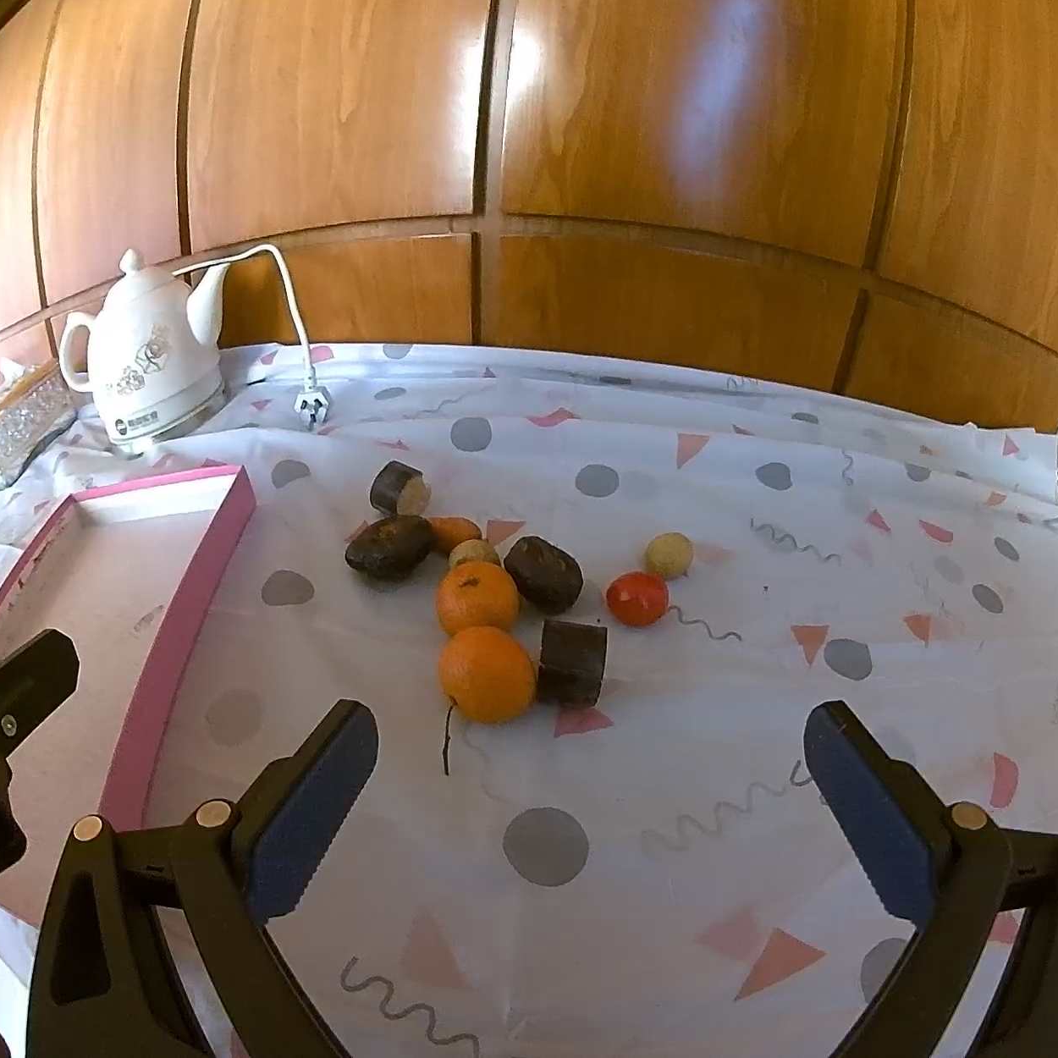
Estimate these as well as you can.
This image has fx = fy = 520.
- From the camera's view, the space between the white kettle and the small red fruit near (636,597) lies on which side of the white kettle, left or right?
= right
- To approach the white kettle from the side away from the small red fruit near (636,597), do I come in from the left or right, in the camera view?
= left
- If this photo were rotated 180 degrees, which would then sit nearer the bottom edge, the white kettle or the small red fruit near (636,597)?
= the white kettle
